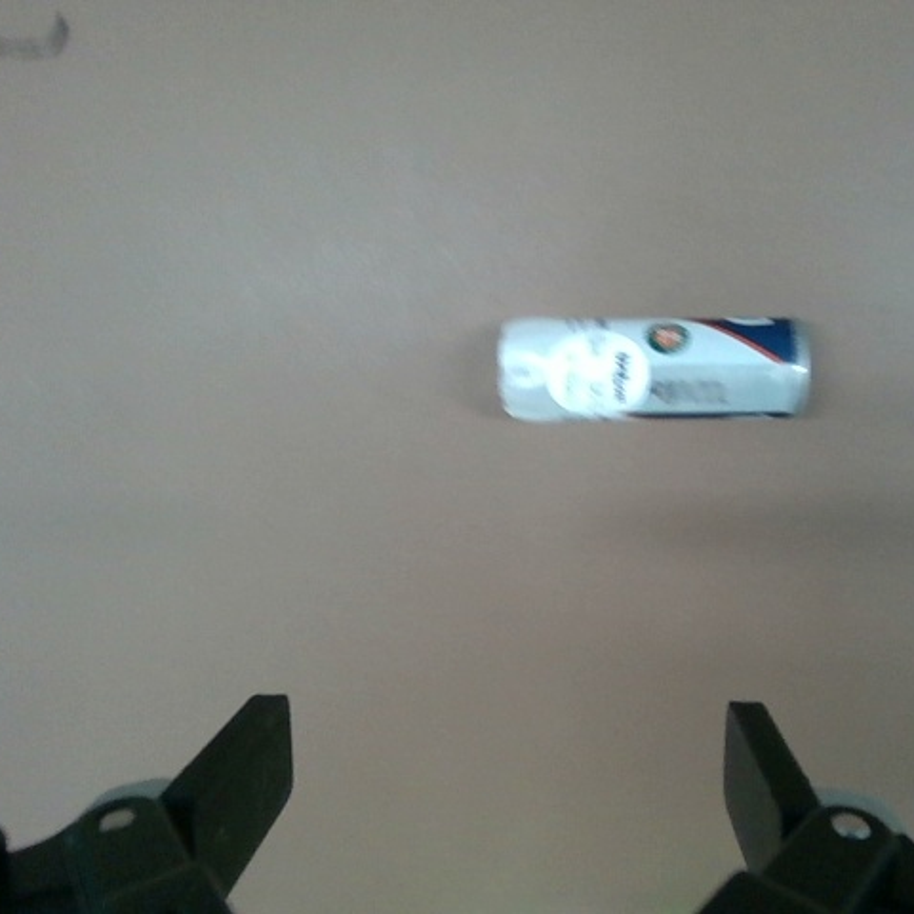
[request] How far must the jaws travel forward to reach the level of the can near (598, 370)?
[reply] 35.9 cm
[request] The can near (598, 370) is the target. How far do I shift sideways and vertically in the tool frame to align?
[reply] 3.9 cm right; 9.7 cm up
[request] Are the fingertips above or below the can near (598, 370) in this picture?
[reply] below
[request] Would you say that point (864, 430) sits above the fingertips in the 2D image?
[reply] yes
